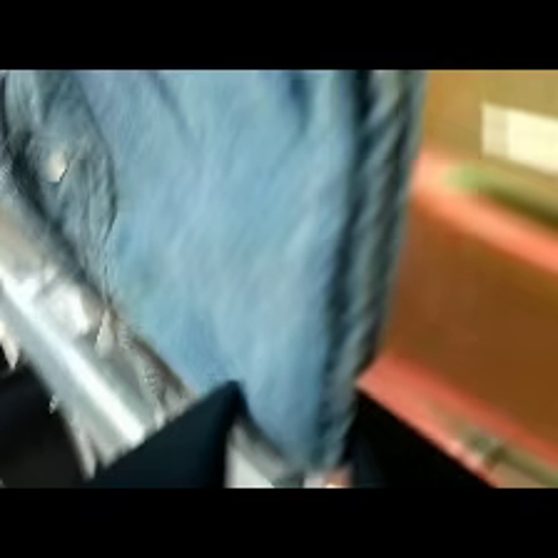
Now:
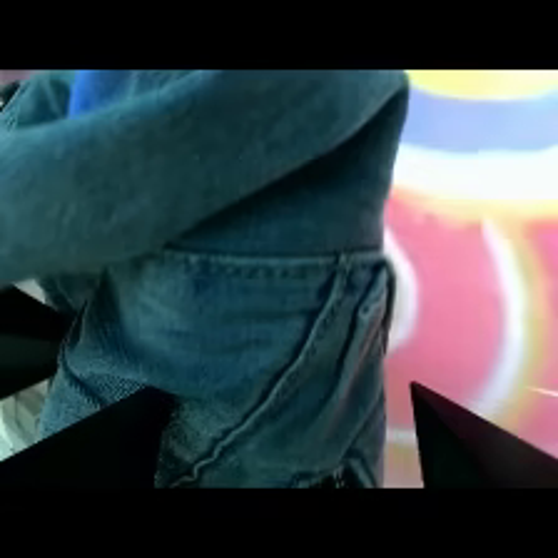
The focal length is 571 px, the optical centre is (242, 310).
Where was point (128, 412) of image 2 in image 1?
on the gripper
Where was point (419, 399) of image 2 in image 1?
on the gripper
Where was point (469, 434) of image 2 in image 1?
on the gripper
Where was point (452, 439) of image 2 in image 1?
on the gripper
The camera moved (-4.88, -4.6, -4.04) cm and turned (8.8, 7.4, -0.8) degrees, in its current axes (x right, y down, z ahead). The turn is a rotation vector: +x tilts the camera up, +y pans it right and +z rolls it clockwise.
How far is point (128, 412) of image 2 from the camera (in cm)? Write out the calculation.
Match in image 1: it moves with the camera, so can't triangulate
Depth by eye ≈ 13.9 cm
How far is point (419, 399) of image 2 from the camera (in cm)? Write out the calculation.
Match in image 1: it moves with the camera, so can't triangulate
Depth by eye ≈ 15.5 cm
